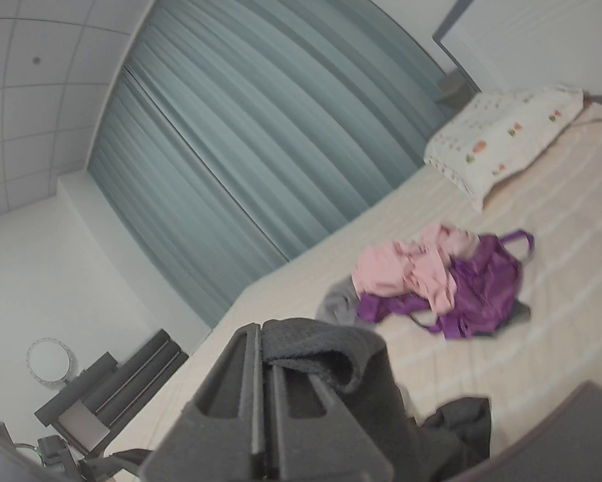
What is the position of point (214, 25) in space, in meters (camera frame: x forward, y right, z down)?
(1.220, -0.587, -1.601)

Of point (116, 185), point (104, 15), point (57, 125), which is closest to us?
point (104, 15)

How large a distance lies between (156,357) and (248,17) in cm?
331.1

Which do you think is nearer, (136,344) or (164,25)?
(164,25)

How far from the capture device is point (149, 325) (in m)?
2.431

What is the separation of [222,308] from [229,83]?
224.7 cm

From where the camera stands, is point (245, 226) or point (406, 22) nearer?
point (406, 22)

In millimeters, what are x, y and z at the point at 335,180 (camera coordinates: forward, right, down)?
(1576, 243, -404)

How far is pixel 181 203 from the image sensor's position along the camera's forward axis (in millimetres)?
2033

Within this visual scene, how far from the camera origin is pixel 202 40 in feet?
4.234

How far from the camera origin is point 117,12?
38.52 inches

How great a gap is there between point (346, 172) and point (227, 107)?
39.39 inches

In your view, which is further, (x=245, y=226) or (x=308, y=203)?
(x=245, y=226)

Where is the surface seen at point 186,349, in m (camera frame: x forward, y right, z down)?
(2.478, -1.293, 1.334)

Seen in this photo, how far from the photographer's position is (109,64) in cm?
137.6

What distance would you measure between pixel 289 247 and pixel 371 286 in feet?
4.691

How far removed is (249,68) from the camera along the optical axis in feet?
4.399

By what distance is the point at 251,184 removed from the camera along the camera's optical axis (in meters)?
1.750

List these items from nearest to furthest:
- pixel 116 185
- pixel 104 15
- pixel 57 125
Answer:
pixel 104 15
pixel 57 125
pixel 116 185

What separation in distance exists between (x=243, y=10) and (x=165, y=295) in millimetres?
3004

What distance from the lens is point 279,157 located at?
1594 millimetres

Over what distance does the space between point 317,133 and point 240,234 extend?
1066mm

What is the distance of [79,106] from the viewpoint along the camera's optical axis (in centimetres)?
147.0
